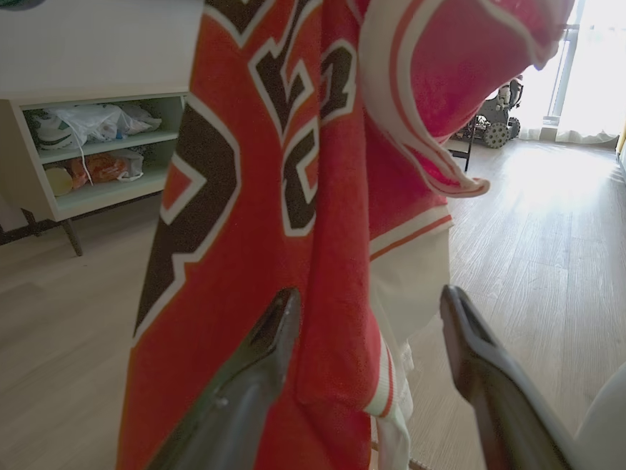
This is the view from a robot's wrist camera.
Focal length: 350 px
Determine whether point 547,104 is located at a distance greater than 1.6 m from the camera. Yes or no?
yes
